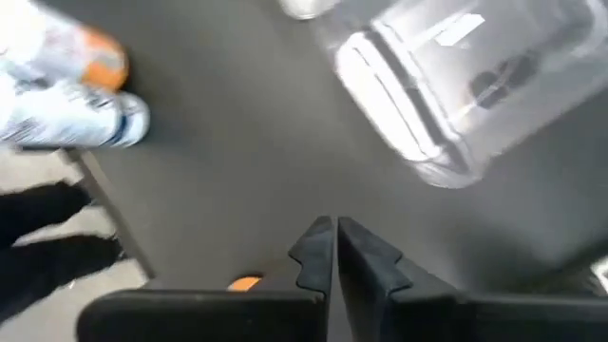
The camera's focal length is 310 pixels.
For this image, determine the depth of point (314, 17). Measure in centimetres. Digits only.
32.3

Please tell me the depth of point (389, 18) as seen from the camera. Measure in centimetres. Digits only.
31.3

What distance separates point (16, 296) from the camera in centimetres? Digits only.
83.0

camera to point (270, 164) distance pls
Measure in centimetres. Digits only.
34.4

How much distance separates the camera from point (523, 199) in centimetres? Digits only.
31.3

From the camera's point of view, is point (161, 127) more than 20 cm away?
yes

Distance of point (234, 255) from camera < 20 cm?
no

